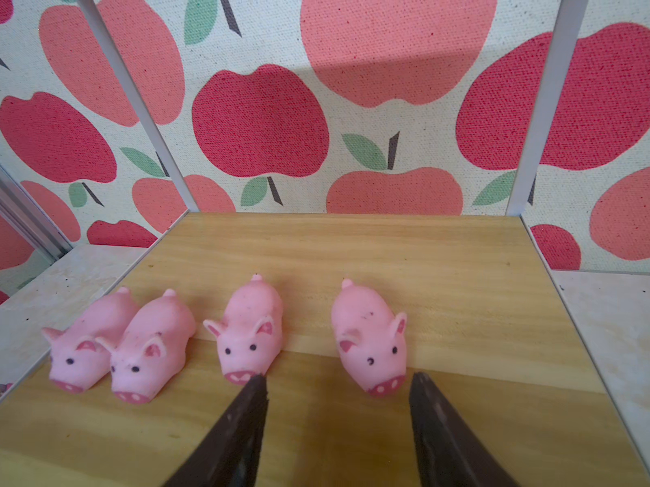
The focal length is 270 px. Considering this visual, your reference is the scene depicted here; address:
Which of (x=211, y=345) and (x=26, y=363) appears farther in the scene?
(x=26, y=363)

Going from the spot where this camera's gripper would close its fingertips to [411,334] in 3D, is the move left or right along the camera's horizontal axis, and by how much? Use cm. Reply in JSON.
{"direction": "right", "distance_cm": 4.2}

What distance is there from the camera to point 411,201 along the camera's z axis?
36.8cm

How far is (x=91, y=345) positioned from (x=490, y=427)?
0.185 meters

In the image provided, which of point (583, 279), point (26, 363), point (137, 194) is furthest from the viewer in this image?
point (137, 194)

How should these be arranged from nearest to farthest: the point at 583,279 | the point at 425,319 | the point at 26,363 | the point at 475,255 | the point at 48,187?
the point at 425,319 < the point at 475,255 < the point at 583,279 < the point at 26,363 < the point at 48,187

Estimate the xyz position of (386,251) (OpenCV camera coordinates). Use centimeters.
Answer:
(4.4, 0.5, 19.0)

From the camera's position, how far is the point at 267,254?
0.207 meters

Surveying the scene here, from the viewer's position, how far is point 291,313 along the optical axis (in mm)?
165

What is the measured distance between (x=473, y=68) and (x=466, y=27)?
0.036 m

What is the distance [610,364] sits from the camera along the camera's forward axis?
26.0 centimetres

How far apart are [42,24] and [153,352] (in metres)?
0.441

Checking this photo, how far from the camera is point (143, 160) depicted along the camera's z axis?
1.400ft

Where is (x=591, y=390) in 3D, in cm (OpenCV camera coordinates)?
(11.2, 5.8, 11.1)

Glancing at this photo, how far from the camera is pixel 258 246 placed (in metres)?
0.216

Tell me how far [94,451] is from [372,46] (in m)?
0.350

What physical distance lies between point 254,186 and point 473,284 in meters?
0.333

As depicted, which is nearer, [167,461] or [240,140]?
[167,461]

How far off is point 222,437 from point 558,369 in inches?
5.46

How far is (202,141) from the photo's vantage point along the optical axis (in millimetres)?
386

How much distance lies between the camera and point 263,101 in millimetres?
334

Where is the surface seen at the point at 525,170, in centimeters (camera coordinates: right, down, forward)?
(13.7, -4.7, 17.7)

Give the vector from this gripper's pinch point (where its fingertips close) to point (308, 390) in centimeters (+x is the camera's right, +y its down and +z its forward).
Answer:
(-1.1, 1.8, 3.6)

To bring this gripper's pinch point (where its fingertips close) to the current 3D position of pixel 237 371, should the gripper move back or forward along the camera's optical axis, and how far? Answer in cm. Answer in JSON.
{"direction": "forward", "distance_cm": 3.2}

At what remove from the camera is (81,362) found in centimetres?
14.1

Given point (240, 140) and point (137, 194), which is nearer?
point (240, 140)

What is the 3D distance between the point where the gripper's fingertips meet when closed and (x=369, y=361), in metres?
0.023
